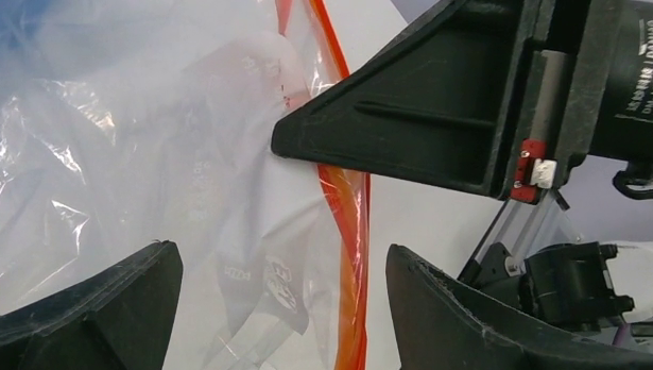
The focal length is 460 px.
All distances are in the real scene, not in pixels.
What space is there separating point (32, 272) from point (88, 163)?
89 millimetres

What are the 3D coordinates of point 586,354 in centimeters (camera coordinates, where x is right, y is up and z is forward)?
(3.5, -2.3, 6.3)

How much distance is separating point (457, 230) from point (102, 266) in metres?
0.406

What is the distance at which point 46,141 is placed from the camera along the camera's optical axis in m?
0.321

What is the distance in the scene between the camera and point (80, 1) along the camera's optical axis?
374mm

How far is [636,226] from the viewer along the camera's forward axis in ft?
2.324

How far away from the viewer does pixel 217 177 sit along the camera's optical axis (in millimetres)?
392

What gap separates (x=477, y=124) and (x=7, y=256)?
291mm

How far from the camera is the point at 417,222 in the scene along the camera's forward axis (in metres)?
0.530

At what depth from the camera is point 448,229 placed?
55.7cm

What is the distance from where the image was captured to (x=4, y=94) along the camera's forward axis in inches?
12.38

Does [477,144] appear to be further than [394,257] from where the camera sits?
Yes

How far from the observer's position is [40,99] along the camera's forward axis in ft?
1.079

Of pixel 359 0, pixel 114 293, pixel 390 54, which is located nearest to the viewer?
pixel 114 293

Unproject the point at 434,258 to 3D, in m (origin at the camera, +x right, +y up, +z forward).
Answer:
(0.121, -0.083, 0.524)

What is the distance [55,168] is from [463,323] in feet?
1.065

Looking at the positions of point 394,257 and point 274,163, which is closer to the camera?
point 394,257

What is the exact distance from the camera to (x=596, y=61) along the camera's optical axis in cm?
14.6

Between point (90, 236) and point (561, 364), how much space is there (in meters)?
0.331

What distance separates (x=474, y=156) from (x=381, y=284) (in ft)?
1.039

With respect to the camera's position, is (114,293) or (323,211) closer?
(114,293)

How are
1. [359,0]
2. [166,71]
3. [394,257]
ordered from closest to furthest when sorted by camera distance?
[394,257] → [166,71] → [359,0]

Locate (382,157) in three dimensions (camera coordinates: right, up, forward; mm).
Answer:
(20, 10, 169)
